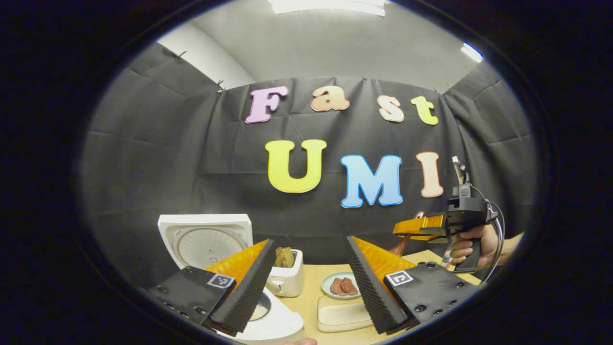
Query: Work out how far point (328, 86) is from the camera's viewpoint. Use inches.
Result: Maybe 36.9 in.
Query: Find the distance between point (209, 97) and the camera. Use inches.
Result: Point (209, 97) sits about 36.9 in away.
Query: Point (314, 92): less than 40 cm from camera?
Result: No
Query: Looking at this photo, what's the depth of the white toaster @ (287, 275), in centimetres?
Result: 44.3 cm, roughly.
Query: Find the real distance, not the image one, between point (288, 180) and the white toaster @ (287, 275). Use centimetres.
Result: Straight line: 58.9 cm.
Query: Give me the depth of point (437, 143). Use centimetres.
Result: 77.1 cm from the camera.
